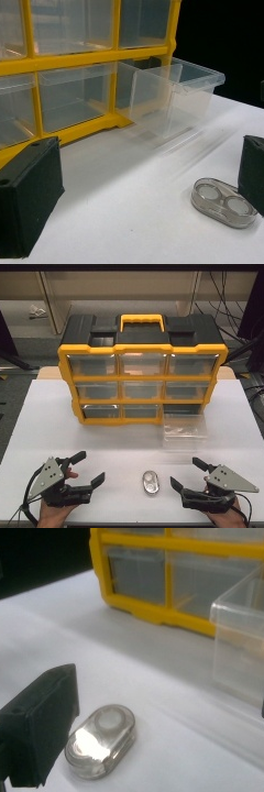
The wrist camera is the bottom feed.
Could a parallel gripper set to 1 inch close around the case at pixel (100, 740)? Write 1 for yes and 0 for no.
Answer:
0
Depth reading at the case at pixel (100, 740)? (in inches) No need to be exact. Leave out the unit.
Answer:
7
